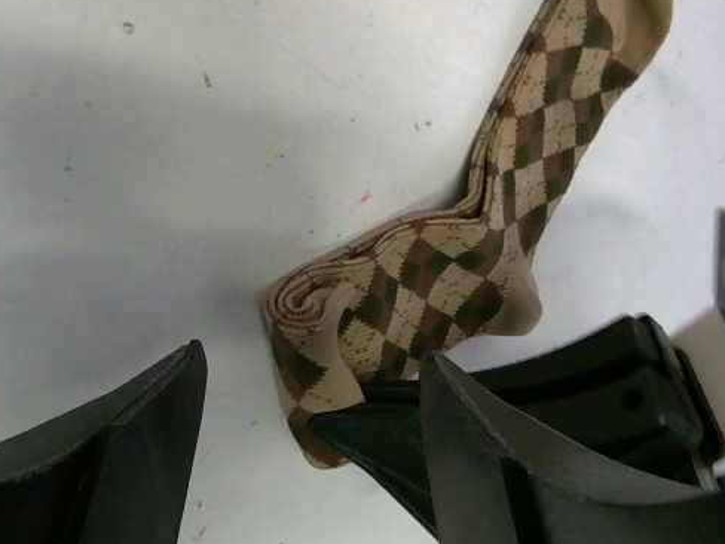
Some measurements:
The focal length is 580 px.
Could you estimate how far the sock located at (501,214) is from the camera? ~27 centimetres
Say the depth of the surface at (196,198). ~18 centimetres
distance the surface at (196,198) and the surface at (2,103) ~6 centimetres
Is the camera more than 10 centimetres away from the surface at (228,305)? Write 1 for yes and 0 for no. 1
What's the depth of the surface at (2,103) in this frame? ~14 centimetres
